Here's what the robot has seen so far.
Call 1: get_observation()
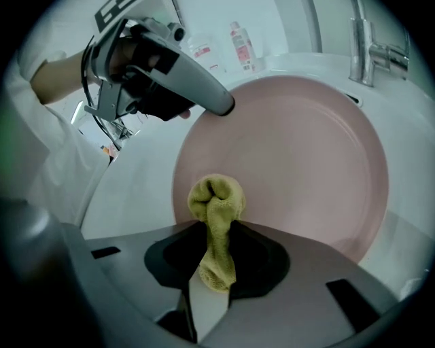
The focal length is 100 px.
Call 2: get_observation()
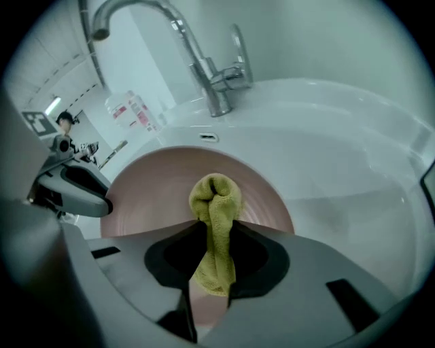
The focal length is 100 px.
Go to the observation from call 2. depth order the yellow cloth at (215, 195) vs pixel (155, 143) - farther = pixel (155, 143)
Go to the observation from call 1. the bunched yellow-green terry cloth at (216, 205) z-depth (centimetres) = 9
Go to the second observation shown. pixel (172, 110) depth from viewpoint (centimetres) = 36
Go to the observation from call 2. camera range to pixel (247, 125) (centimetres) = 13
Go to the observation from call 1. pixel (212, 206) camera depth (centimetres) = 9
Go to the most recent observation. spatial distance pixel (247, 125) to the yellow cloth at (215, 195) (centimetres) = 10
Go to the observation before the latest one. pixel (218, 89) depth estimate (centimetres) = 7
